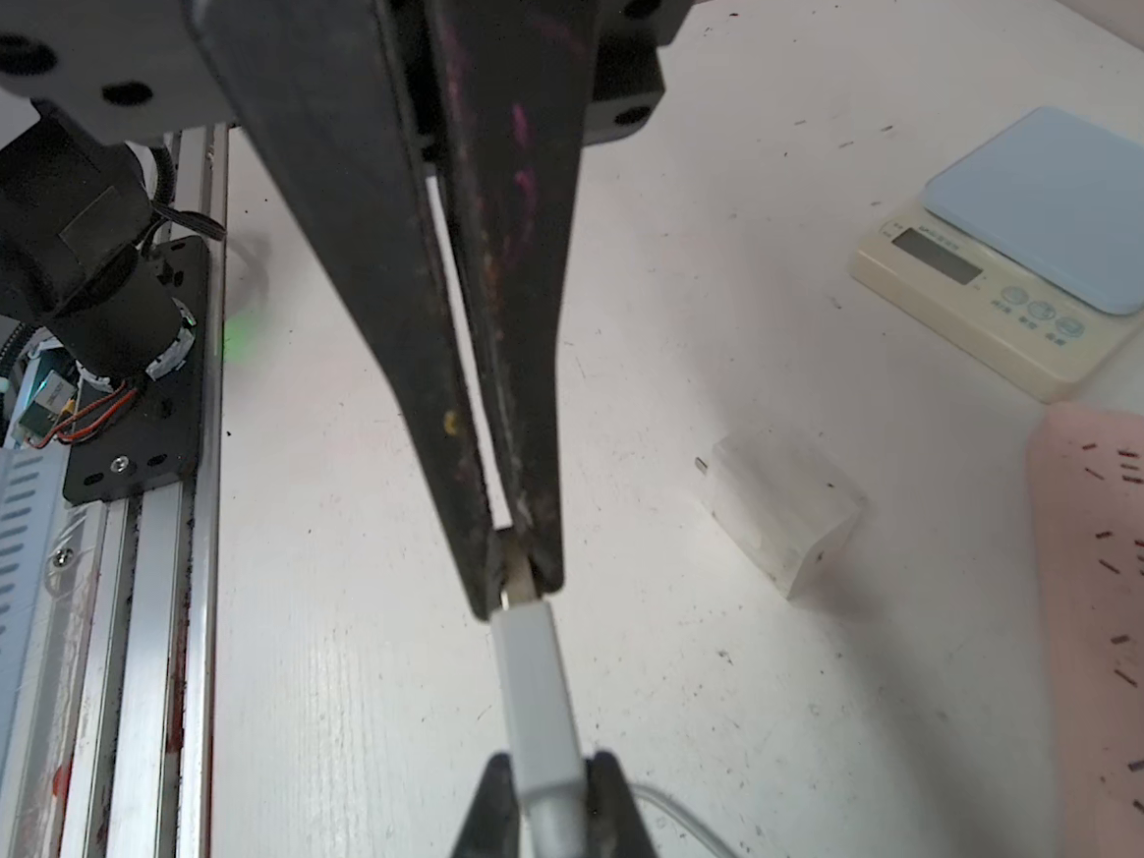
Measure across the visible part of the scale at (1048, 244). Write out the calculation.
Physical size ~ 13.1 cm
Edges: (972, 152), (1137, 328)
Size in the image = sqrt((1137 - 972)**2 + (328 - 152)**2) = 241 px
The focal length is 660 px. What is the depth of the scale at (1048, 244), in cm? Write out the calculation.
Distance = focal length * physical size / size in the image = 660 * 13.1 / 241 = 35.9 cm
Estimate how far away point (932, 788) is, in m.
0.253
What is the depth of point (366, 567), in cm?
33.1
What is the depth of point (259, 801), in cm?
27.7
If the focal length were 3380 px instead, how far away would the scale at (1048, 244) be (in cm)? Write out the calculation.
Distance = focal length * physical size / size in the image = 3380 * 13.1 / 241 = 183.7 cm
